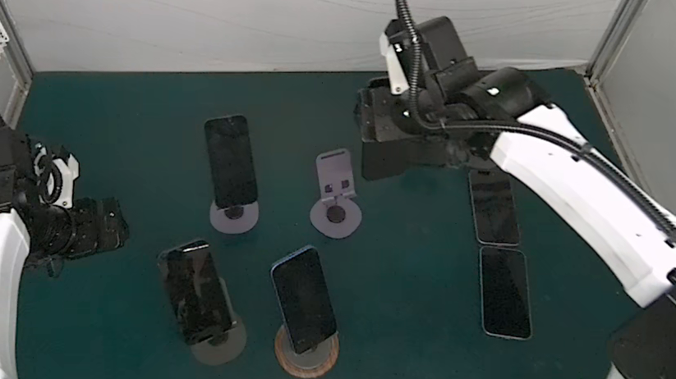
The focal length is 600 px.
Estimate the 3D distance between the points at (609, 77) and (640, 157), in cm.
19.1
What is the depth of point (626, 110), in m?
1.207
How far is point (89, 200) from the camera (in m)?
0.733
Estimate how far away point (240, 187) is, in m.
0.973
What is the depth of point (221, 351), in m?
0.877
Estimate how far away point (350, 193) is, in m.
0.987
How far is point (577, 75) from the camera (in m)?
1.265
